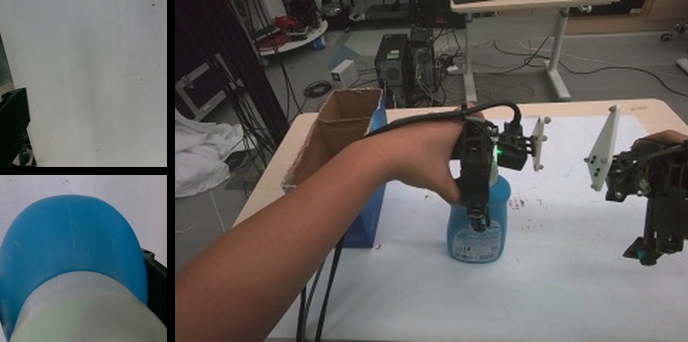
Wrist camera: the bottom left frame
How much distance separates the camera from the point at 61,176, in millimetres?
198 millimetres

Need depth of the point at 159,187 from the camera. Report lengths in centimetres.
22.2 centimetres

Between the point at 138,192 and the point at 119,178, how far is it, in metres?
0.028 metres

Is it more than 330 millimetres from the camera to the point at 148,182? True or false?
false

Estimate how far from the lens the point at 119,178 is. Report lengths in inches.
8.3 inches

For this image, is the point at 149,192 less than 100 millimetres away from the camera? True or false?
false

